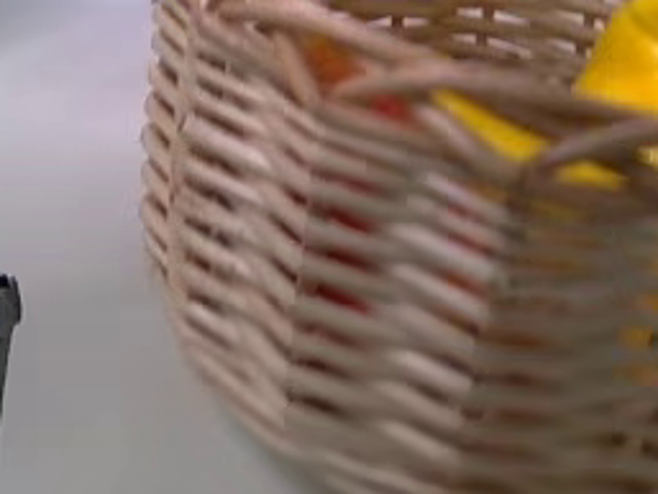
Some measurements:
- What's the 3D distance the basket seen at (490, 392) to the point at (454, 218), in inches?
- It comes to 1.2 inches.
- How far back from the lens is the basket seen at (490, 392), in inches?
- Close to 6.6 inches.
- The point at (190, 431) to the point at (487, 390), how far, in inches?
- It comes to 3.1 inches.
